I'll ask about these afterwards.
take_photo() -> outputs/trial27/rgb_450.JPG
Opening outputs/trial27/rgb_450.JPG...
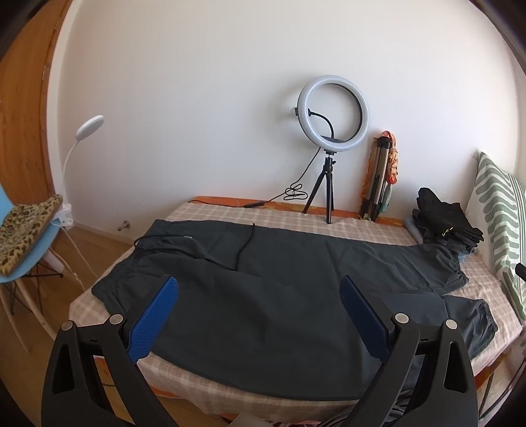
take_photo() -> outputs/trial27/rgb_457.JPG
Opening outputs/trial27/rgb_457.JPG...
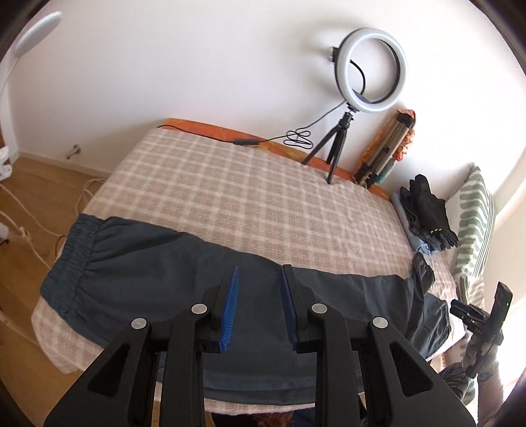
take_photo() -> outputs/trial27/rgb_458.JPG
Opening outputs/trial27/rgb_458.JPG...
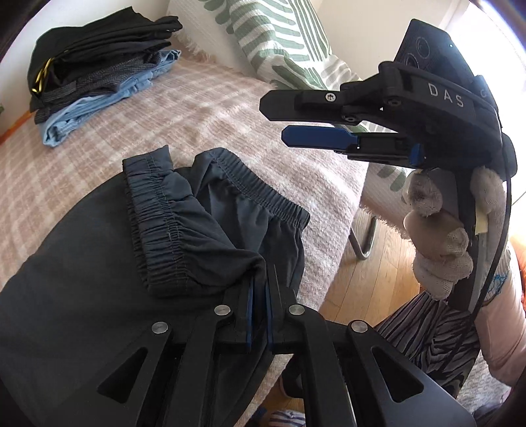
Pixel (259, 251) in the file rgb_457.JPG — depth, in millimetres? 327 millimeters
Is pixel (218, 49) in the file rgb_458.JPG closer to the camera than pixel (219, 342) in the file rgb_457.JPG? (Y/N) N
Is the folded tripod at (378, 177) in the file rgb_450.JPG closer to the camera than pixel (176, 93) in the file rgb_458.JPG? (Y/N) N
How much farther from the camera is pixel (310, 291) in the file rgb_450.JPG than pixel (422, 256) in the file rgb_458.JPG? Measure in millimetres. 231 millimeters
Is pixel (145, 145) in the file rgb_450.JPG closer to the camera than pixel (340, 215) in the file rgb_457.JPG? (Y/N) N
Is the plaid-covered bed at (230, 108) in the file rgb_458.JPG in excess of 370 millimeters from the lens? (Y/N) N
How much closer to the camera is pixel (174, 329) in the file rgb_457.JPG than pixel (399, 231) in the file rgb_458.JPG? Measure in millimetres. 362 millimeters
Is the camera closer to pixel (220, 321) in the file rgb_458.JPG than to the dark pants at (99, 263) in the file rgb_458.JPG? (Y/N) Y
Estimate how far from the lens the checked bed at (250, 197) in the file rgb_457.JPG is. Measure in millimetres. 400 millimeters
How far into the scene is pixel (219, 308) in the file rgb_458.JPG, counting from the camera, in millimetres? 77 millimeters
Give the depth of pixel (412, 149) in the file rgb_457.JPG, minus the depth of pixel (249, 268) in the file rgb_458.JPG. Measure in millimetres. 440 millimeters
